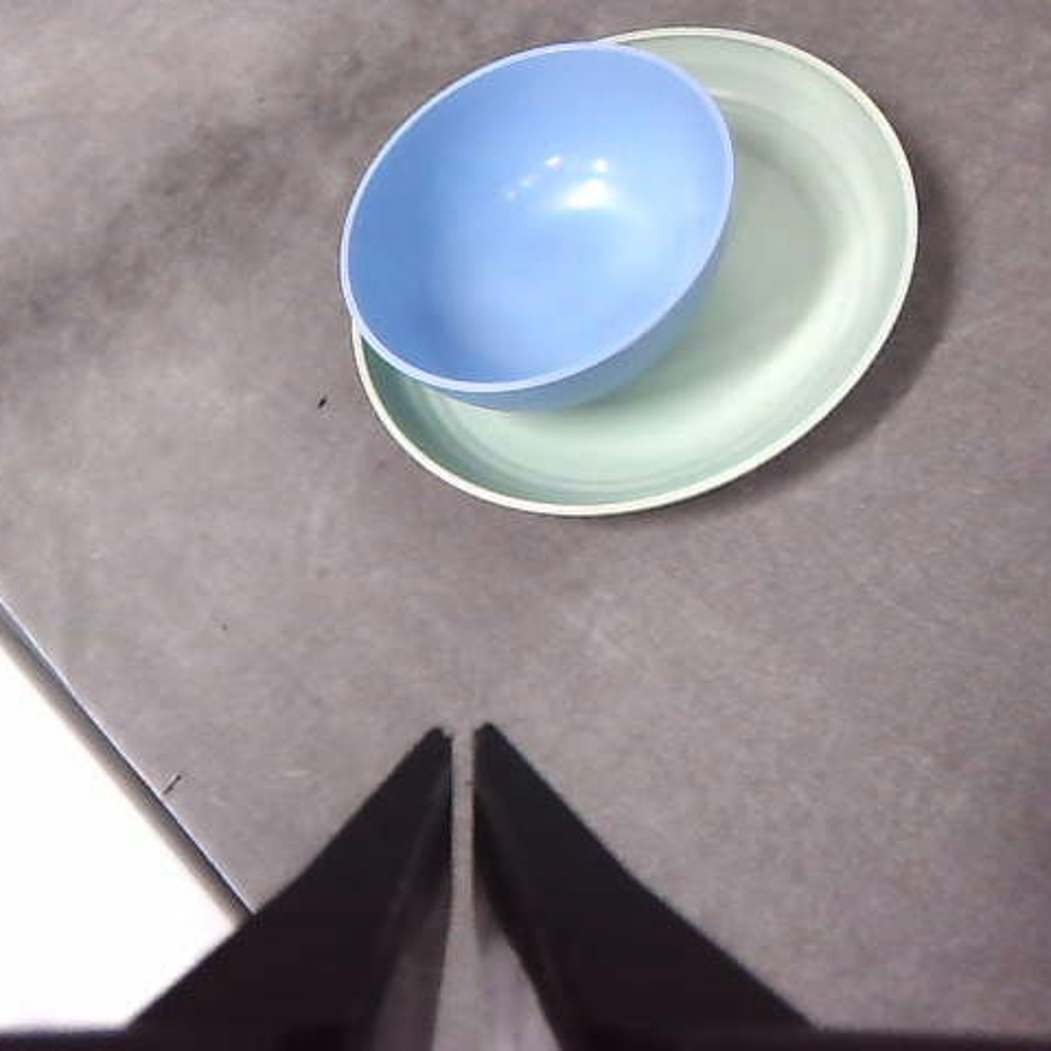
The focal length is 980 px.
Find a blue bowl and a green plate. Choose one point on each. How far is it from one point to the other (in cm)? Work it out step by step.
Blue bowl: at (535, 228), depth ≈ 38.2 cm
Green plate: at (806, 294), depth ≈ 34.4 cm
Offset across the image ≈ 9.7 cm
Depth offset = 38.2 − 34.4 = 3.8 cm
Distance = √(offset across the image² + depth offset²) = √(9.7² + 3.8²) = 10.4 cm
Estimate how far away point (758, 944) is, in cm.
27.8
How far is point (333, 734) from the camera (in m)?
0.345
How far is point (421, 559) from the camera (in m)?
0.361
